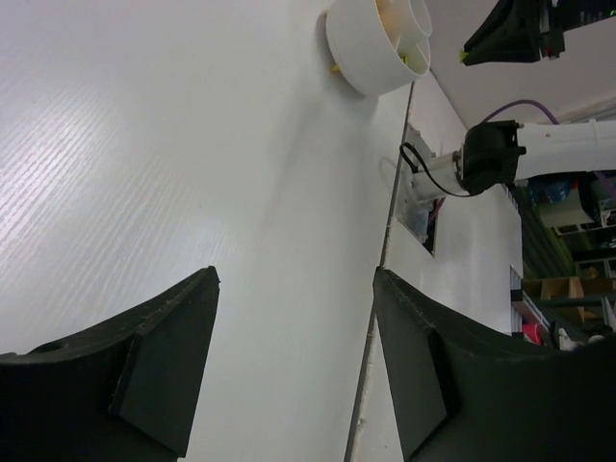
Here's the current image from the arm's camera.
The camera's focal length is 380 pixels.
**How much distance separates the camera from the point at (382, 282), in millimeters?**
about 133 millimeters

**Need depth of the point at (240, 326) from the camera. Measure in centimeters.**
about 34 centimeters

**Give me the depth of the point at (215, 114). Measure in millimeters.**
about 361 millimeters

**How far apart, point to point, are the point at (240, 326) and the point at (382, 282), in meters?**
about 0.23 meters

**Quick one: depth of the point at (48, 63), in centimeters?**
about 26 centimeters

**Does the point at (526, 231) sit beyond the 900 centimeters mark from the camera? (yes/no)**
no

